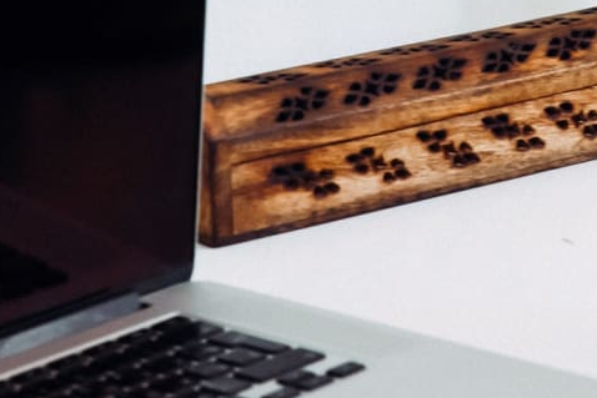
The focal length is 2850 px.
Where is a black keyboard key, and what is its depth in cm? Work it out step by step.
Pixel: (279, 364)
Endpoints: (239, 376), (320, 352)
Size in the image = √((320 − 239)² + (376 − 352)²) = 84 px
Physical size ≈ 3.2 cm
Distance = focal length × physical size ÷ size in the image = 2850 × 3.2 ÷ 84 = 108.6 cm
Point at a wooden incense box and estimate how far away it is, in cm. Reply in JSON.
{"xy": [455, 115], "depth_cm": 131.7}
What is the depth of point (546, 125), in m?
1.346
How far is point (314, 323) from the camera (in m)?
1.117
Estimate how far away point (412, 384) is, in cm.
105.3
